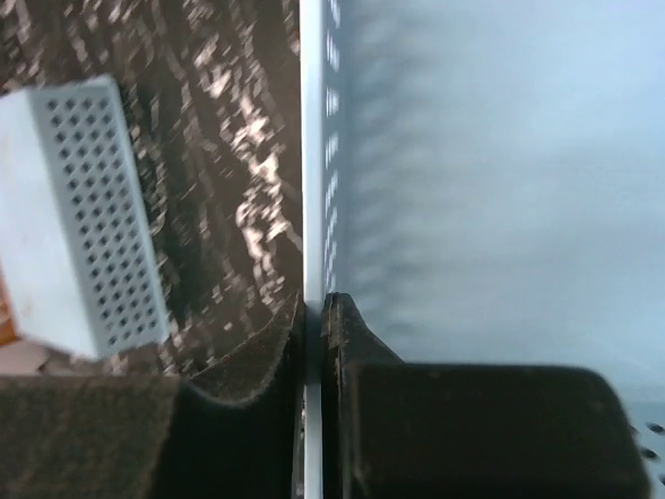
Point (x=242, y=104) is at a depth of 36 cm.
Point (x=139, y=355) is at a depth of 57 cm.
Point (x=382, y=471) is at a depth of 3 cm.
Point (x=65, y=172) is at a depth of 42 cm.
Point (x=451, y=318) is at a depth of 22 cm.
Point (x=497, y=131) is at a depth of 20 cm.
